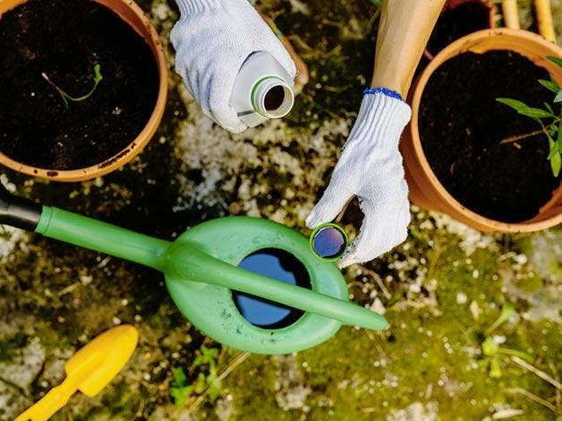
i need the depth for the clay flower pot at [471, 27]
Around 1127mm

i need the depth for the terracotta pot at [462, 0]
Around 1122mm

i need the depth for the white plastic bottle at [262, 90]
Around 842mm

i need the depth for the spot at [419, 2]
Around 941mm

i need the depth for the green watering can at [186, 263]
Around 950mm

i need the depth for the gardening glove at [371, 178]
Around 949mm

